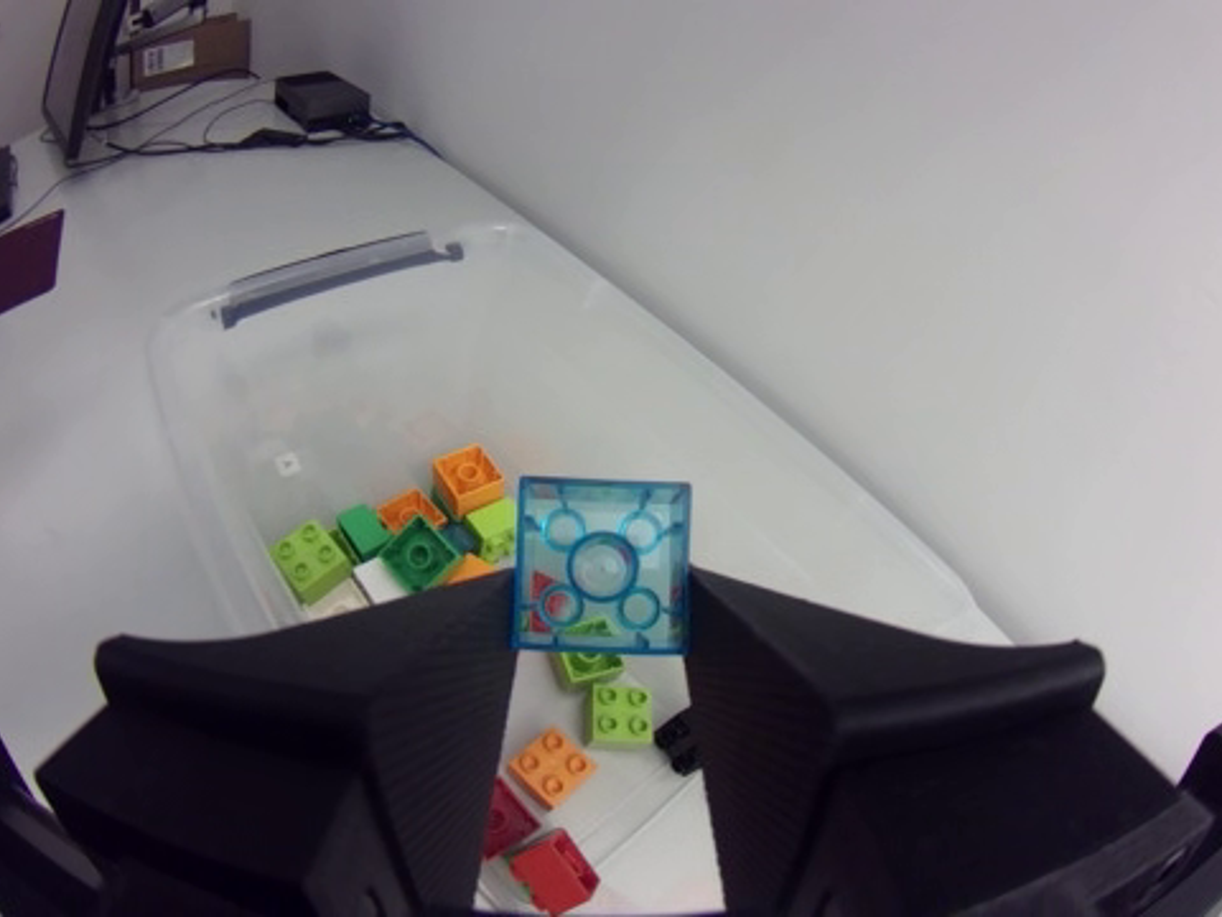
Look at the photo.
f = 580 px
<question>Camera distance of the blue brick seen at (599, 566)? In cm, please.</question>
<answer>Estimated at 10 centimeters.</answer>
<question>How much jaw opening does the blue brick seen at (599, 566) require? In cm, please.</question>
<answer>That'd be about 3 centimeters.</answer>
